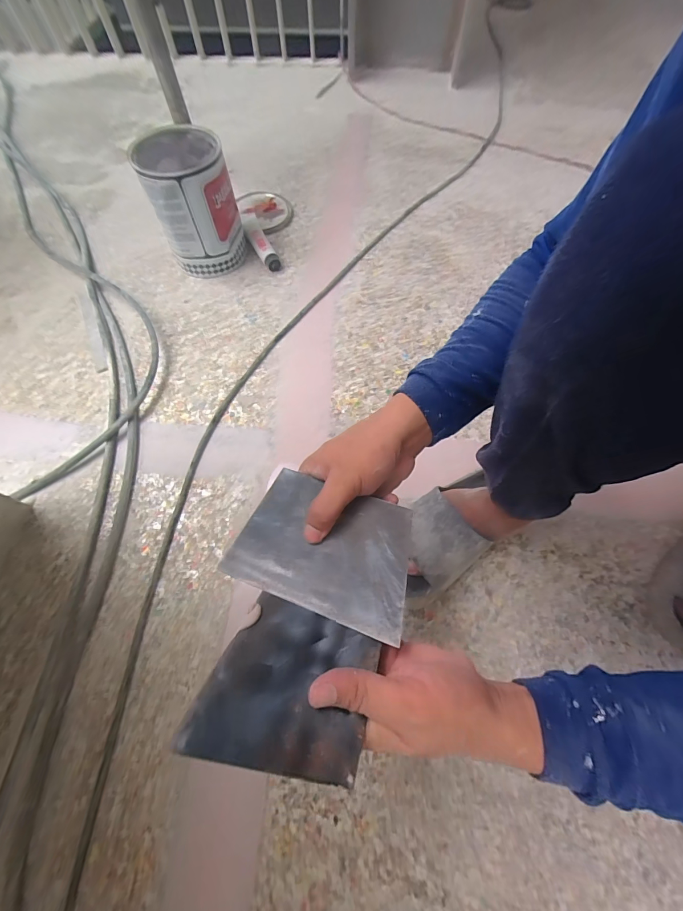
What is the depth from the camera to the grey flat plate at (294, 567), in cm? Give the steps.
Edges: (225, 553), (402, 631)
Actual span across the line of sight ≈ 15.3 cm
Span in pixels = √((402 - 225)² + (631 - 553)²) = 193 px
Focal length ≈ 350 px
Depth = focal length × actual span / span in pixels = 350 × 15.3 / 193 = 27.7 cm
